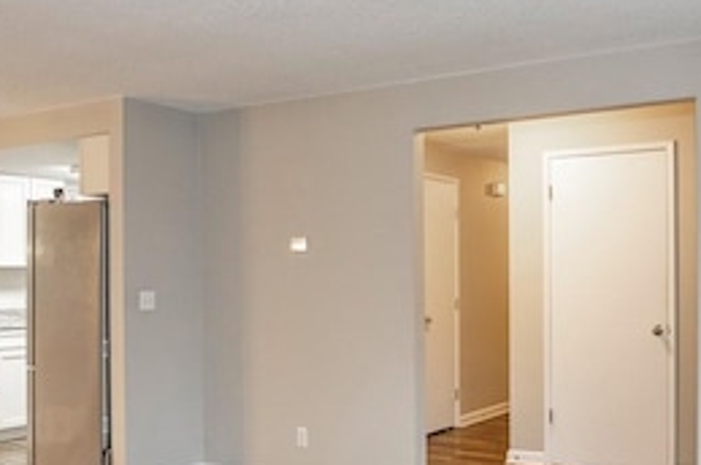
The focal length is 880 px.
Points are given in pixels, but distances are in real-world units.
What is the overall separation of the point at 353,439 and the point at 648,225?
7.64 ft

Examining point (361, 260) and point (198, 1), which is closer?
point (198, 1)

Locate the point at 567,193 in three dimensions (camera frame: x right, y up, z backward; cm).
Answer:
(145, 25, -595)

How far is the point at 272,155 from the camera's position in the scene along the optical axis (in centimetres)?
552

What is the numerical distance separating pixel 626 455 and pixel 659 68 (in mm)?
2639

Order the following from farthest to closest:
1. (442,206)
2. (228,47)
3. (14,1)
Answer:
(442,206) > (228,47) > (14,1)

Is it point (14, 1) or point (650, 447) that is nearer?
point (14, 1)

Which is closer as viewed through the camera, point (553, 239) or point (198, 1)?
point (198, 1)

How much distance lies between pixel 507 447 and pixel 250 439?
216cm

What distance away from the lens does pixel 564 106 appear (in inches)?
177

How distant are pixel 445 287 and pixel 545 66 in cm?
318

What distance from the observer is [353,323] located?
5160mm

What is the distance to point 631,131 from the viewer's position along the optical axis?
18.8ft

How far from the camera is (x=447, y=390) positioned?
7.48 metres

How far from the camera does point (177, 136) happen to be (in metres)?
5.71

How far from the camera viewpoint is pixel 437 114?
16.1 ft

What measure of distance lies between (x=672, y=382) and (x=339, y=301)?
2.17m

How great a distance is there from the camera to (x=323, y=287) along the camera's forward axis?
17.3 ft

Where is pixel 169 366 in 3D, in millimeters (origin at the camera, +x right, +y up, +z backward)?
(-1140, -853, -5523)

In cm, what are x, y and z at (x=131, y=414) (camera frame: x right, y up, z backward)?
(-132, -111, -526)

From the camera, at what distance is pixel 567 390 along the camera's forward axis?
232 inches

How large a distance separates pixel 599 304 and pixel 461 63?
209 cm

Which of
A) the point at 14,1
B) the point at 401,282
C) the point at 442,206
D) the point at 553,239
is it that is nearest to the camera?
the point at 14,1
